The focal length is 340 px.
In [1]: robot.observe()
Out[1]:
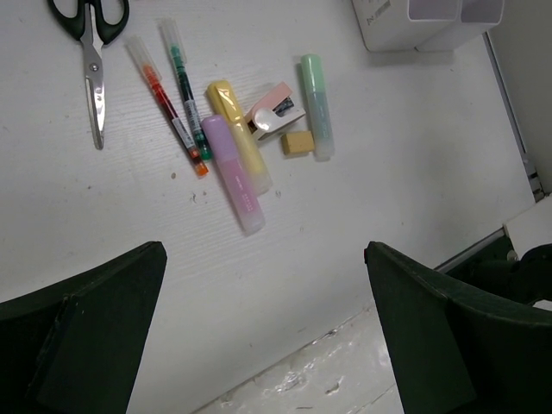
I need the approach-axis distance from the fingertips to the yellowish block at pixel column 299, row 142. Roughly 20.6 cm.
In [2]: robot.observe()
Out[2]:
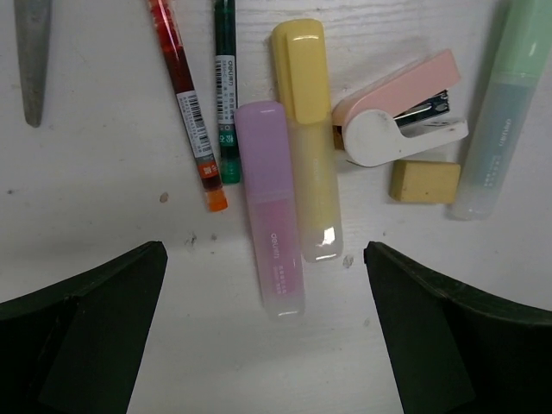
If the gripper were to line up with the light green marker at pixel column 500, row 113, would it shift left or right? Right.
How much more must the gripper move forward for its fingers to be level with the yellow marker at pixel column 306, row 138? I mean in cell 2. Roughly 4.6 cm.
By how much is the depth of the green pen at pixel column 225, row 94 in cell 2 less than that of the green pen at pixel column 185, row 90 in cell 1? 16.6 cm.
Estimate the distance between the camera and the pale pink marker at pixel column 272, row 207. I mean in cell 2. Roughly 16.5 cm.
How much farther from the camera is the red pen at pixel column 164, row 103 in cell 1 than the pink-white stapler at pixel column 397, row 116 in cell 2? 15.3 cm.
